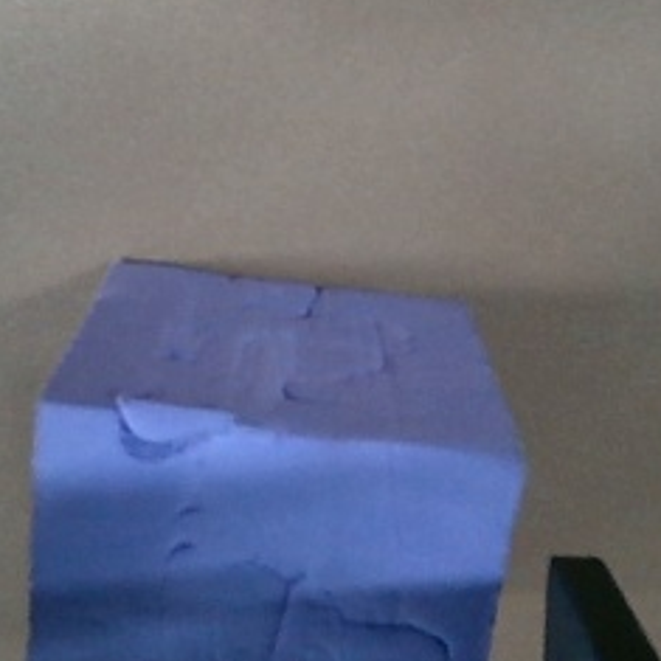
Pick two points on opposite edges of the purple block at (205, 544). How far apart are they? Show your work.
Actual span ≈ 5.9 cm
Edge pixels: (31, 524), (501, 578)
Span in the image = √((501 - 31)² + (578 - 524)²) = 473 px
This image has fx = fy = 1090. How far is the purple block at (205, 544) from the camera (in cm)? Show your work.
Distance from the camera = focal length · actual span / span in the image = 1090 · 5.9 / 473 = 13.6 cm
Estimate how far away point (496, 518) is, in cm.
13.5
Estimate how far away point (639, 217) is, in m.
0.19
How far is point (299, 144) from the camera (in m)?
0.18
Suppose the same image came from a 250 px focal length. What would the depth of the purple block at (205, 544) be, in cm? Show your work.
Distance from the camera = focal length · actual span / span in the image = 250 · 5.9 / 473 = 3.1 cm
